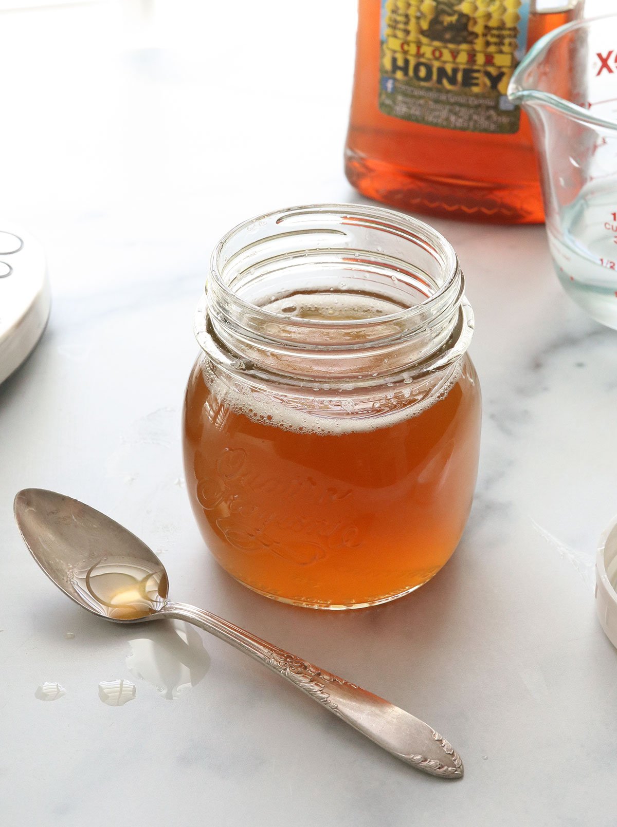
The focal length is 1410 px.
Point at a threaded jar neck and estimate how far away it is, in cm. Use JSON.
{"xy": [334, 296], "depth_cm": 40.2}
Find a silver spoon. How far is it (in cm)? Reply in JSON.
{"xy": [144, 597], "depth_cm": 37.2}
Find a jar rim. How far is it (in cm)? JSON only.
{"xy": [350, 213], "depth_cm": 39.4}
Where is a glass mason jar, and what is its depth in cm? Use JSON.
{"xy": [333, 407], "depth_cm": 35.0}
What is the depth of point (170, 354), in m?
0.48
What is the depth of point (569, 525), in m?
0.41
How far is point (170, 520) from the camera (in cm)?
40.9
